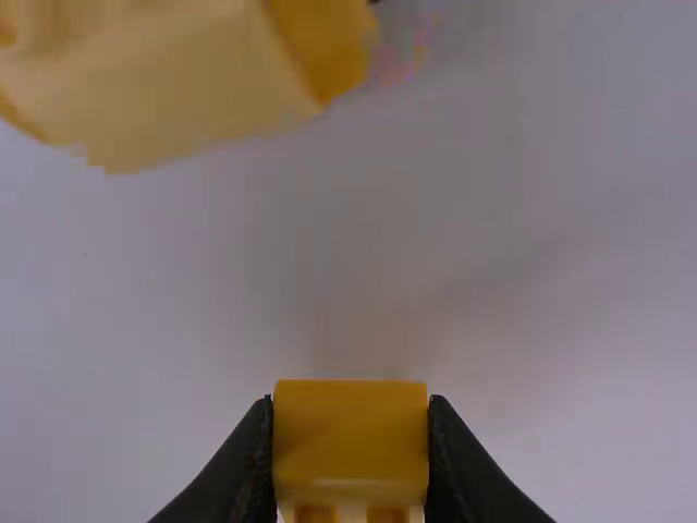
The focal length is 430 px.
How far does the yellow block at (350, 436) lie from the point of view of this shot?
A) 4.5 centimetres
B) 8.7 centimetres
B)
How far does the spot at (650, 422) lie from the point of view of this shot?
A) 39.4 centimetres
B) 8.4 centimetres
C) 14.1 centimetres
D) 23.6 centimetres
C)
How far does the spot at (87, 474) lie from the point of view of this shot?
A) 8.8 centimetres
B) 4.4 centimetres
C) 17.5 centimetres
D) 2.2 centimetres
C)
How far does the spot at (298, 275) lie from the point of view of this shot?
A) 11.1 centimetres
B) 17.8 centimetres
A)
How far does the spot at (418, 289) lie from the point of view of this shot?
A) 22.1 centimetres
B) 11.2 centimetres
B)
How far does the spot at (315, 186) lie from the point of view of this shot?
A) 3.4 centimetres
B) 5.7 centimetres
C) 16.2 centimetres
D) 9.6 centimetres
D)
